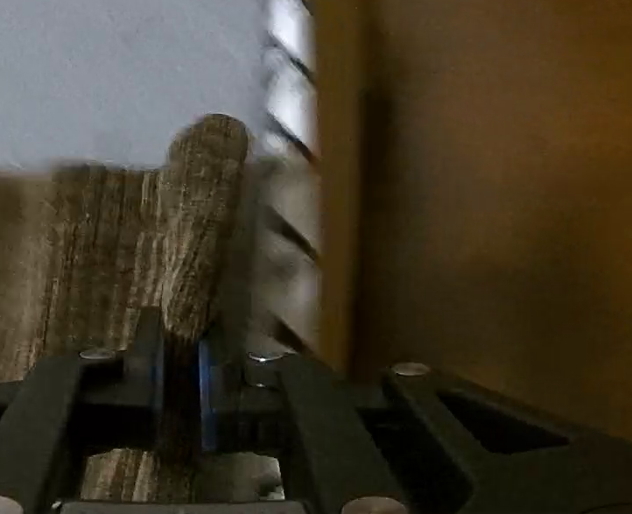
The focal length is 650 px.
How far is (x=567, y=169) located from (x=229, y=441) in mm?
765

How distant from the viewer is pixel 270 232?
0.21 m

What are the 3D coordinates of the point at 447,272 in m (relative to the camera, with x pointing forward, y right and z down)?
(0.758, 0.153, 0.020)

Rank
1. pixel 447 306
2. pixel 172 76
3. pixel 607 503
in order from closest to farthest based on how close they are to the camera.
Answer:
pixel 607 503
pixel 172 76
pixel 447 306

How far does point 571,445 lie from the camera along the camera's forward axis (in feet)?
0.25

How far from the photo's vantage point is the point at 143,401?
91 millimetres

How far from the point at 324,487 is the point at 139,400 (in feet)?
0.12

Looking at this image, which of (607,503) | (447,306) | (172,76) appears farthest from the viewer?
(447,306)

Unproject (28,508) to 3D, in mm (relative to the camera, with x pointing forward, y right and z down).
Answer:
(57, -27, 25)

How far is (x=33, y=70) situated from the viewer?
0.23 metres

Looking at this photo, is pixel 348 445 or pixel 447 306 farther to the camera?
pixel 447 306

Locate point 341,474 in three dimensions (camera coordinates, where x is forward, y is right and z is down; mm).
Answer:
(70, 3, 24)

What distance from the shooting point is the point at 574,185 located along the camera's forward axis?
0.77 meters

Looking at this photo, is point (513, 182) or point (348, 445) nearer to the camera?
point (348, 445)

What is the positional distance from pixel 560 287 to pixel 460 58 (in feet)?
1.09

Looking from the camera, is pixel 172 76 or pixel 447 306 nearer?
pixel 172 76

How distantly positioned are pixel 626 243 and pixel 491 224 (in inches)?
6.71

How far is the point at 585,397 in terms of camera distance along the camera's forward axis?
2.252ft

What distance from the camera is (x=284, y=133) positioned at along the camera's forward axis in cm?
22.5

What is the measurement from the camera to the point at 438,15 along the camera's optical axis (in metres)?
0.88

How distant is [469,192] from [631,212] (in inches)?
8.18

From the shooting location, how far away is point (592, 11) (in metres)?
0.84

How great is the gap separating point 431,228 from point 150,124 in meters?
0.60
